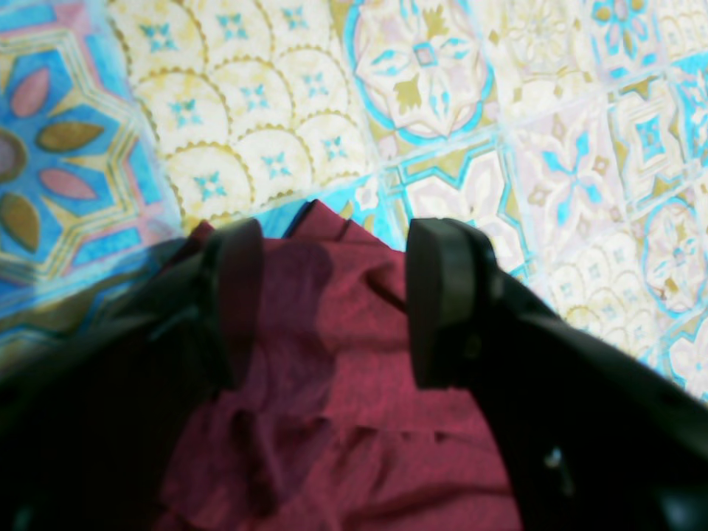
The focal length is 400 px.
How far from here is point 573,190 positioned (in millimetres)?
248

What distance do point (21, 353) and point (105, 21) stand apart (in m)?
0.118

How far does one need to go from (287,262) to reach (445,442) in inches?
4.40

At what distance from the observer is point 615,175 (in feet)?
0.874

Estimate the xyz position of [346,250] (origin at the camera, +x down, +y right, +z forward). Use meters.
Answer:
(-0.006, -0.003, 0.170)

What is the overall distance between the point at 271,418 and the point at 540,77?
0.235 meters

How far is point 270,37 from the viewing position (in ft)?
0.545

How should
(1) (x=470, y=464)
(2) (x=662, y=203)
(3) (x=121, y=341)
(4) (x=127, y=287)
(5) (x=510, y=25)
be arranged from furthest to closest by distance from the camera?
(2) (x=662, y=203), (5) (x=510, y=25), (1) (x=470, y=464), (4) (x=127, y=287), (3) (x=121, y=341)

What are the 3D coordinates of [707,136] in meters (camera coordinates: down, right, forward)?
(-0.102, 0.280, 0.319)

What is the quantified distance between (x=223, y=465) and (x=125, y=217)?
0.096 metres

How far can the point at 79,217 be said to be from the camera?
135 millimetres

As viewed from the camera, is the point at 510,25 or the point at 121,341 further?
the point at 510,25

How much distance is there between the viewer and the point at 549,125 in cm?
24.0

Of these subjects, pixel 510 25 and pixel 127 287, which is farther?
pixel 510 25

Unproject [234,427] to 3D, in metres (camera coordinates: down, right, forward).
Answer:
(0.060, -0.045, 0.147)

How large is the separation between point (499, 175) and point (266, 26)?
138 millimetres

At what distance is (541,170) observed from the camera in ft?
0.774

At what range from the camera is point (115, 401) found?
0.065m

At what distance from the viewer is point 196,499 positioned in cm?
14.0

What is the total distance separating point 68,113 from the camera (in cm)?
13.5

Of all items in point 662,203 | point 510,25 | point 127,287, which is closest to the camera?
point 127,287

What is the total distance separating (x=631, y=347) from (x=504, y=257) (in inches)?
4.98
